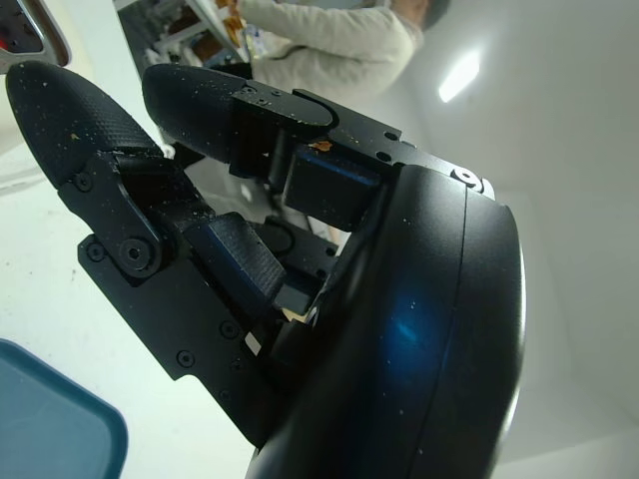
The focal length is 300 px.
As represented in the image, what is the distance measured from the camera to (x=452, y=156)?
8.193ft

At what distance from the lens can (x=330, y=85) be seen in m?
1.038

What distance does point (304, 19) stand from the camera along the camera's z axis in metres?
0.943

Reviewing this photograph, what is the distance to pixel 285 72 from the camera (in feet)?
3.428

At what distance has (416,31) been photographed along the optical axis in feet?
3.296

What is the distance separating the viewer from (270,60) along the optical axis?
3.490 ft

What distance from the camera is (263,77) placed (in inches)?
42.26

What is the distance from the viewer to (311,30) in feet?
3.124
